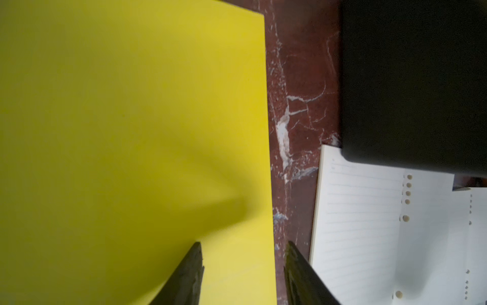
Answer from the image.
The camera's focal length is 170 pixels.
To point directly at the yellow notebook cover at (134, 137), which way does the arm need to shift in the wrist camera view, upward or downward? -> Up
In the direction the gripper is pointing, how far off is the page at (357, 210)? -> ~6.5 cm
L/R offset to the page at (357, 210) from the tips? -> 11.5 cm right
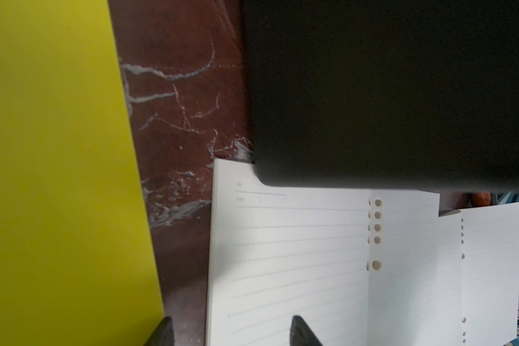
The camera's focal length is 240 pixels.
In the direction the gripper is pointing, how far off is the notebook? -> ~9.9 cm
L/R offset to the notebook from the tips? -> 15.3 cm right
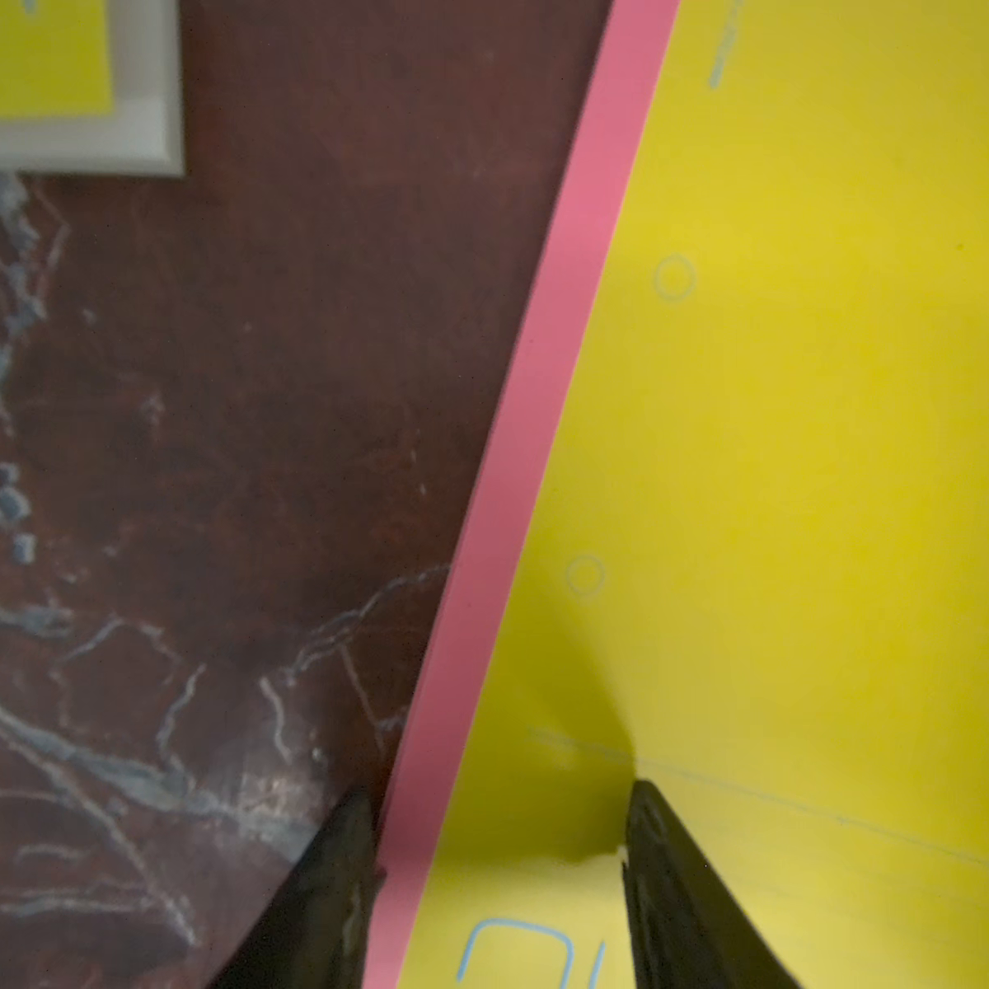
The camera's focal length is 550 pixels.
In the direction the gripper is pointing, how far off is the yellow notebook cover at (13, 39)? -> ~2.5 cm
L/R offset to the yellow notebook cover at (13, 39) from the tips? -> 6.2 cm left
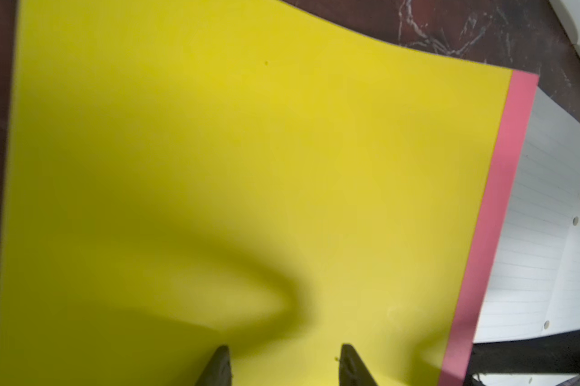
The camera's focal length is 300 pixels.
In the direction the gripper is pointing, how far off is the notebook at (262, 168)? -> ~2.4 cm
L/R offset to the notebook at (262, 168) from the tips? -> 0.7 cm left
